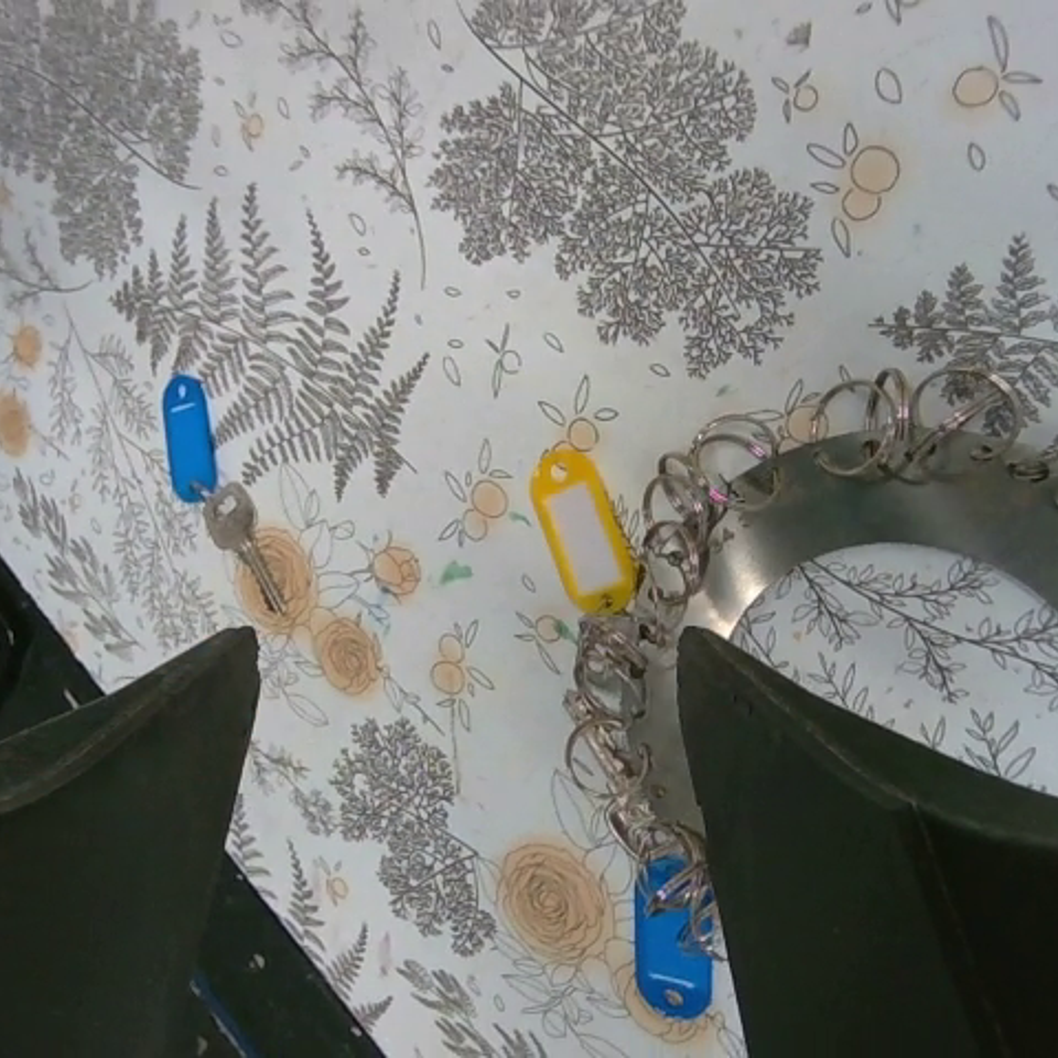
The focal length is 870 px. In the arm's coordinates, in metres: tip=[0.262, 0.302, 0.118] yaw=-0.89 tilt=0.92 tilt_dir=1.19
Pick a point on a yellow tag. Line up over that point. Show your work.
Yellow tag: pixel (583, 530)
Where the gripper would land: (673, 574)
Offset right in the picture ≈ -0.025 m
Offset up in the picture ≈ 0.012 m
Picture right, in the arm's axes = (cos(yaw), sin(yaw)) = (cos(-0.89), sin(-0.89)) = (0.629, -0.777)
Picture up, in the arm's axes = (-sin(yaw), cos(yaw)) = (0.777, 0.629)
Move = offset right * picture right + offset up * picture up = -0.025 * (0.629, -0.777) + 0.012 * (0.777, 0.629) = (-0.006, 0.027) m
Goal = tip + move = (0.262, 0.302) + (-0.006, 0.027) = (0.256, 0.329) m
Distance to move = sqrt((-0.006)^2 + 0.027^2) = 0.028 m
Lined up before the move (within 0.02 m)? 0.028 >= 0.02, so no
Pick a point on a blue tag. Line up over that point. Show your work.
Blue tag: pixel (186, 402)
Where the gripper would land: (673, 574)
Offset right in the picture ≈ -0.190 m
Offset up in the picture ≈ 0.053 m
Picture right, in the arm's axes = (cos(yaw), sin(yaw)) = (cos(-0.89), sin(-0.89)) = (0.629, -0.777)
Picture up, in the arm's axes = (-sin(yaw), cos(yaw)) = (0.777, 0.629)
Move = offset right * picture right + offset up * picture up = -0.190 * (0.629, -0.777) + 0.053 * (0.777, 0.629) = (-0.078, 0.181) m
Goal = tip + move = (0.262, 0.302) + (-0.078, 0.181) = (0.184, 0.483) m
Distance to move = sqrt((-0.078)^2 + 0.181^2) = 0.197 m
Lined up before the move (within 0.02 m)? 0.197 >= 0.02, so no
